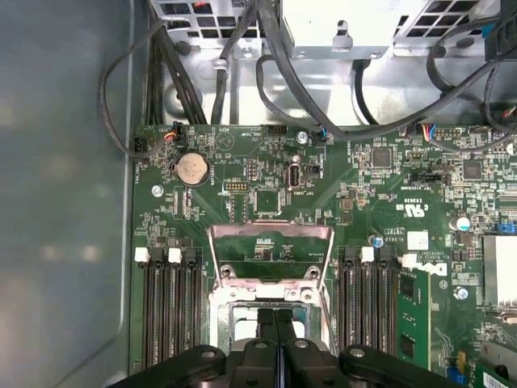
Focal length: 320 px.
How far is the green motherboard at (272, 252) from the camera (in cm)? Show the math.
Real size ≈ 22.5 cm
Edge pixels: (133, 250), (508, 258)
Size in the image = √((508 - 133)² + (258 - 250)²) = 375 px
Depth = focal length × real size / size in the image = 320 × 22.5 / 375 = 19.2 cm
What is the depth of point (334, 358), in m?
0.103
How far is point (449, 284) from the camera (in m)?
0.201
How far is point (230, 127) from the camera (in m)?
0.212
